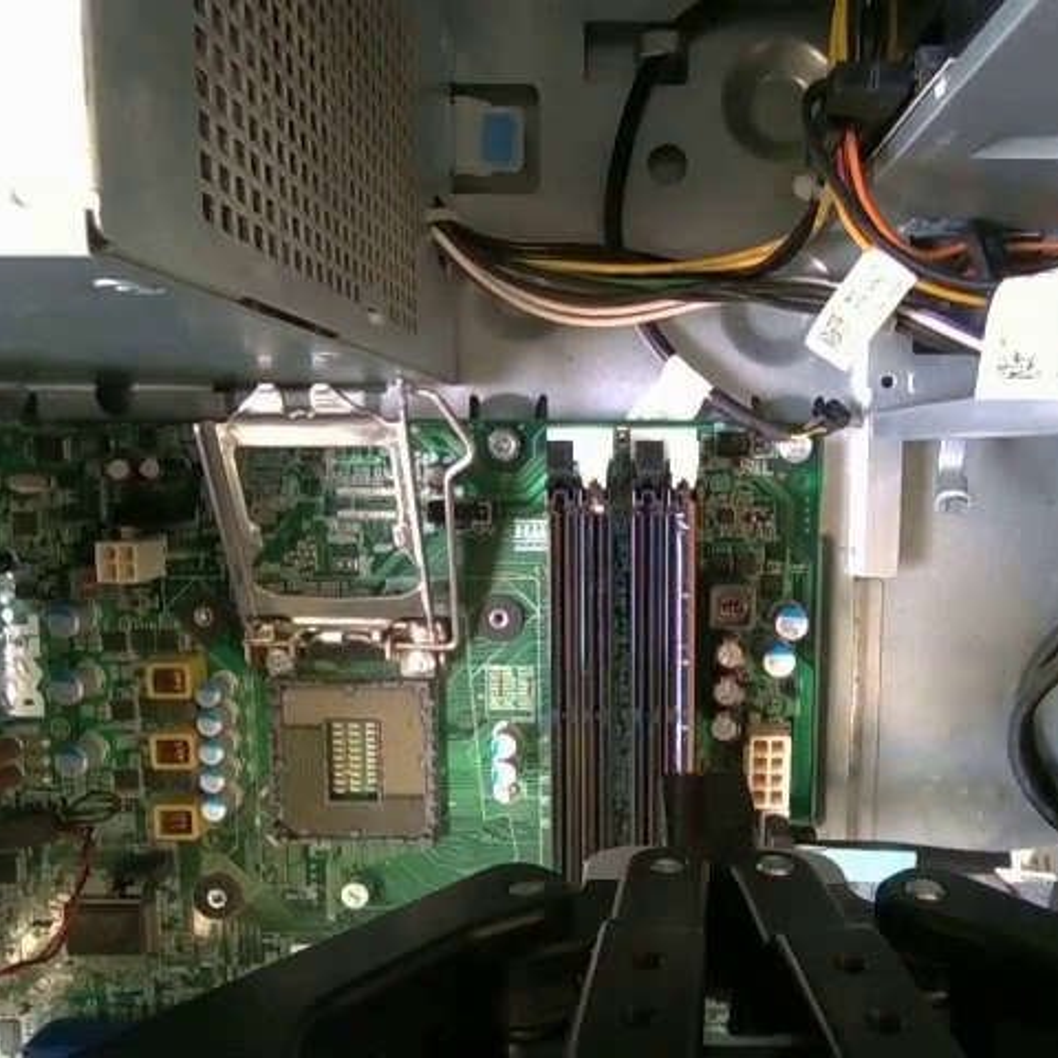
estimated width of the square silver processor socket at (358, 761) (cm)	4.0
3D distance between the square silver processor socket at (358, 761) and the green motherboard at (60, 664) (cm)	8.0
